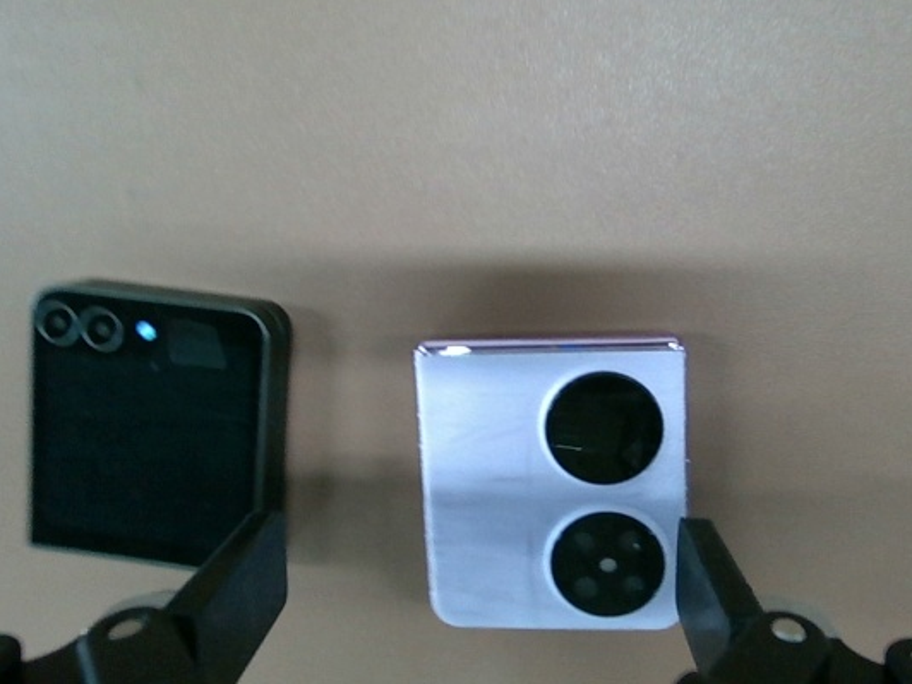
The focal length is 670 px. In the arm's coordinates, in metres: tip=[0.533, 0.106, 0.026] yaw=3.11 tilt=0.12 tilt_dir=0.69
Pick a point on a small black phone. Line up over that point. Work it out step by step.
Small black phone: at (160, 384)
Going straight down, the gripper lands at: (495, 488)
Gap right in the image ~ -0.099 m
Gap up in the image ~ 0.029 m
Image right, in the arm's axes = (cos(yaw), sin(yaw)) = (cos(3.11), sin(3.11)) = (-1.000, 0.032)
Image up, in the arm's axes = (-sin(yaw), cos(yaw)) = (-0.032, -1.000)
Move = gap right * image right + gap up * image up = -0.099 * (-1.000, 0.032) + 0.029 * (-0.032, -1.000) = (0.098, -0.032) m
New position = tip + move = (0.533, 0.106) + (0.098, -0.032) = (0.631, 0.074) m
Distance to move = sqrt(0.098**2 + (-0.032)**2) = 0.103 m
Lined up before moving (within 0.02 m)? 0.103 >= 0.02, so no
